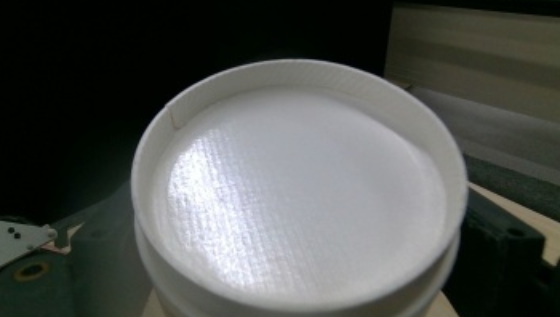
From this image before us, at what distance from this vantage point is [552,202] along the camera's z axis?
1.412 metres

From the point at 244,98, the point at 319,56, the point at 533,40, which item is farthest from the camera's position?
the point at 533,40

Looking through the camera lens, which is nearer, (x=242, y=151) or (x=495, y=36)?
(x=242, y=151)

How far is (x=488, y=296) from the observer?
0.243 ft

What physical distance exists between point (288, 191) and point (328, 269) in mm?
19

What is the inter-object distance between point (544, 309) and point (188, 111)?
8.6 centimetres

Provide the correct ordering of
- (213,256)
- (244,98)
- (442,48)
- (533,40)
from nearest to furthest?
(213,256) → (244,98) → (533,40) → (442,48)

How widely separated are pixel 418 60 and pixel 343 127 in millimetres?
1749

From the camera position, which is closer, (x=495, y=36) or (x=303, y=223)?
(x=303, y=223)

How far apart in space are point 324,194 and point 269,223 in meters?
0.013

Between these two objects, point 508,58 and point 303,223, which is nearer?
point 303,223

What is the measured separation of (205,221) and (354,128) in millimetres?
41

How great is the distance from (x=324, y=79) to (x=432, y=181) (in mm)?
37

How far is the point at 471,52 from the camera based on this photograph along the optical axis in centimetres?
148.3

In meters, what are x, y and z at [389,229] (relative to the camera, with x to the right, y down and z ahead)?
(0.021, 0.014, 0.068)

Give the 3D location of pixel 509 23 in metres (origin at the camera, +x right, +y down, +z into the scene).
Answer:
(0.843, -0.498, 1.343)

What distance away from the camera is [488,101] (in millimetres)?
1533

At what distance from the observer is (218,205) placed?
0.071m

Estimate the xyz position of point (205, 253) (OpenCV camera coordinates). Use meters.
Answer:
(-0.014, 0.018, 0.064)

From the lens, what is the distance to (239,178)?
0.248ft

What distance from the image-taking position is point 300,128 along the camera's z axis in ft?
0.279

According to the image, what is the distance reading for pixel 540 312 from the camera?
7.0 cm

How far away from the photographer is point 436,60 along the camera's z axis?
1.601 m
